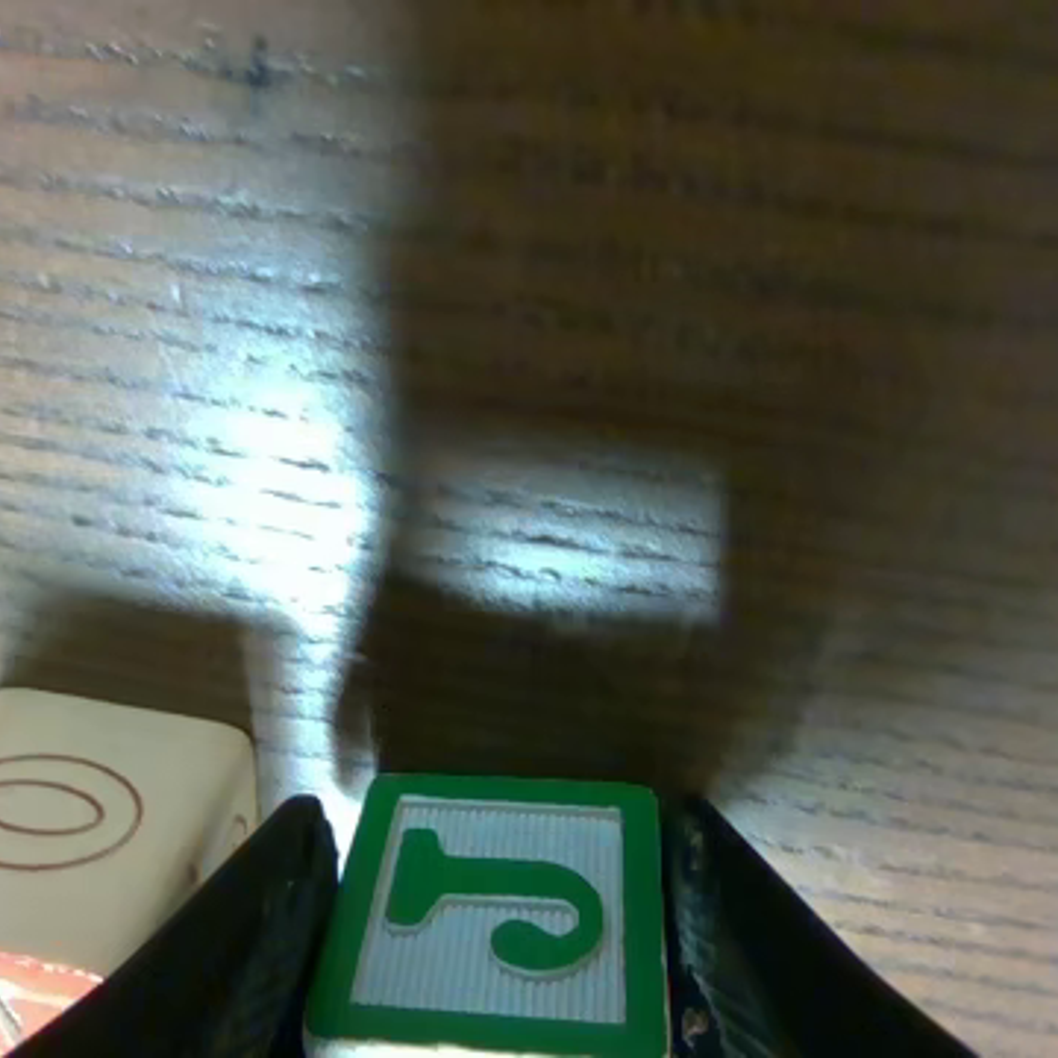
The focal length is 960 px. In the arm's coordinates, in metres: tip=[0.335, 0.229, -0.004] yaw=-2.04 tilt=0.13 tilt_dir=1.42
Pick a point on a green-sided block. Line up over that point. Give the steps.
Green-sided block: at (495, 930)
Spot straight below the gripper: (484, 818)
Gap right in the picture ≈ 0.003 m
Gap up in the picture ≈ 0.007 m (measured in the arm's xy plane; from this camera angle, the point appears below the landing spot)
Picture right, in the arm's axes = (cos(yaw), sin(yaw)) = (cos(-2.04), sin(-2.04)) = (-0.452, -0.892)
Picture up, in the arm's axes = (-sin(yaw), cos(yaw)) = (0.892, -0.452)
Move = gap right × picture right + gap up × picture up = 0.003 × (-0.452, -0.892) + 0.007 × (0.892, -0.452) = (0.005, -0.006) m
New position = tip + move = (0.335, 0.229) + (0.005, -0.006) = (0.340, 0.223) m
Length of the move = √(0.005² + (-0.006)²) = 0.008 m
Lined up already (within 0.02 m)? 0.008 < 0.02, so yes
